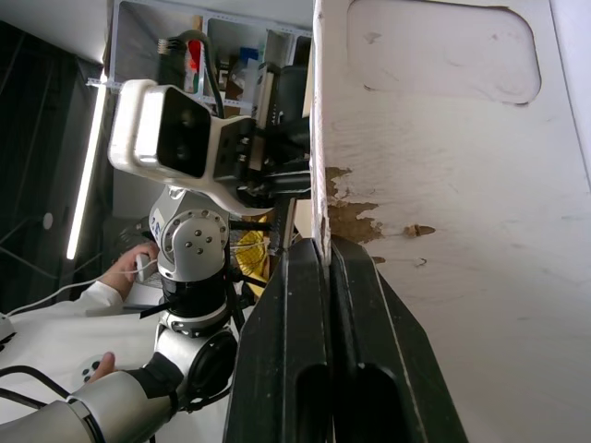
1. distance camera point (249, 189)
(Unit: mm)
216 millimeters
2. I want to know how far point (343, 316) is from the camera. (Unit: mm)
66 millimeters
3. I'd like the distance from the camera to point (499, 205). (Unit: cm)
11.9 centimeters
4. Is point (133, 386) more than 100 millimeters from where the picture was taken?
yep
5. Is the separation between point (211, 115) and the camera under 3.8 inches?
nope
